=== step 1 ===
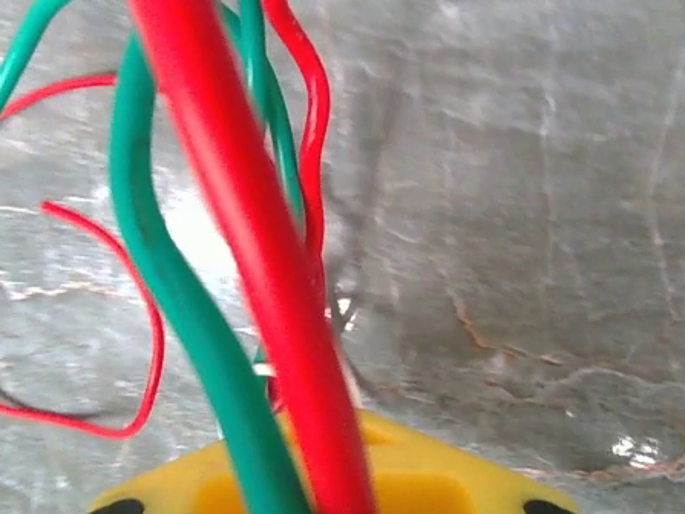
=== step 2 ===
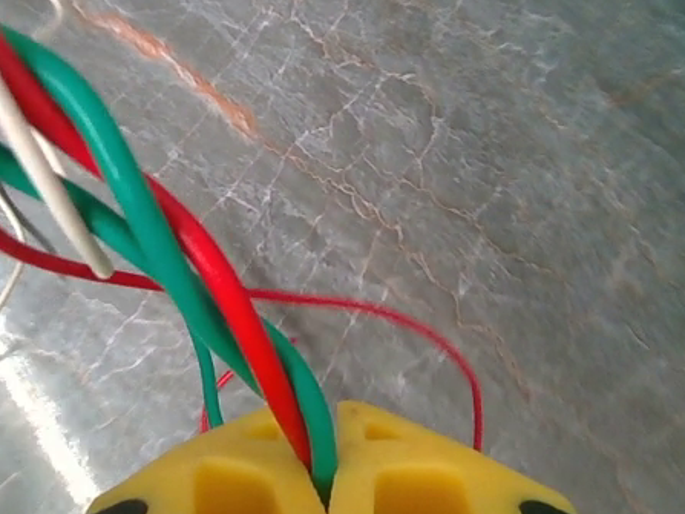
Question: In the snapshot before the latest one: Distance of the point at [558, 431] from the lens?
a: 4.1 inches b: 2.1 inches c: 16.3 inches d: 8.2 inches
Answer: a

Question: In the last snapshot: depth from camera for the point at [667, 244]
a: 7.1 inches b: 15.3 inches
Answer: a

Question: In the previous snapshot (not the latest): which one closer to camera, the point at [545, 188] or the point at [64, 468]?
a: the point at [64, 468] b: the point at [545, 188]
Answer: b

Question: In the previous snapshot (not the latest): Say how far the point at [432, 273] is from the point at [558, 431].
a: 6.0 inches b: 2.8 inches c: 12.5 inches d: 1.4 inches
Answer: d

